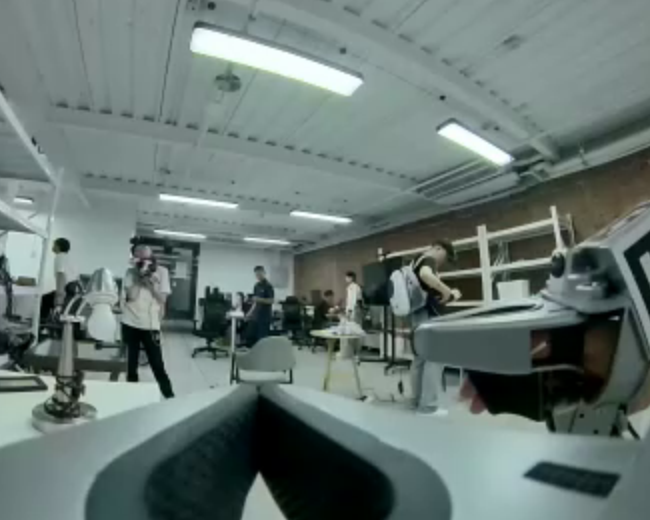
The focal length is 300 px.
> I want to know how far the slim stem seen at [67, 369] is from the camera. [m] Reply in plain English.
As far as I can tell, the slim stem seen at [67, 369] is 0.48 m from the camera.
> Could you estimate how far pixel [321, 13] is from the camera, in m? Reply in plain English.
Looking through the camera, pixel [321, 13] is about 1.48 m away.
> Depth estimate for pixel [509, 103], please. [m] Reply in plain English.
The camera sees pixel [509, 103] at a depth of 2.69 m.
> What depth does the camera see pixel [523, 215] at, in m? Reply in plain English.
The z-distance from the camera to pixel [523, 215] is 4.09 m.
> What's the straight distance from the slim stem seen at [67, 369] over to pixel [321, 13], in m? Reply in plain English.
The 3D distance between the slim stem seen at [67, 369] and pixel [321, 13] comes to 2.06 m.
> Estimate the distance that separates pixel [167, 237] and pixel [213, 185]. [m] Reply in plain English.
The distance separating pixel [167, 237] and pixel [213, 185] is roughly 1.26 m.
> Which is further into the scene, pixel [137, 123] or pixel [167, 237]? Reply in plain English.
In this photo, of pixel [137, 123] and pixel [167, 237], the more distant one is pixel [167, 237].
